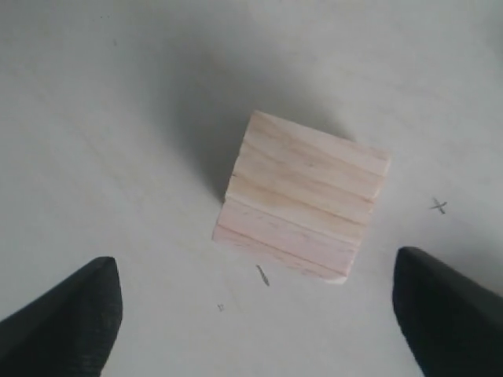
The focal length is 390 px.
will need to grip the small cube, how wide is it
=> Approximately 6.1 centimeters.
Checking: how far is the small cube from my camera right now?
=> Approximately 16.5 centimeters.
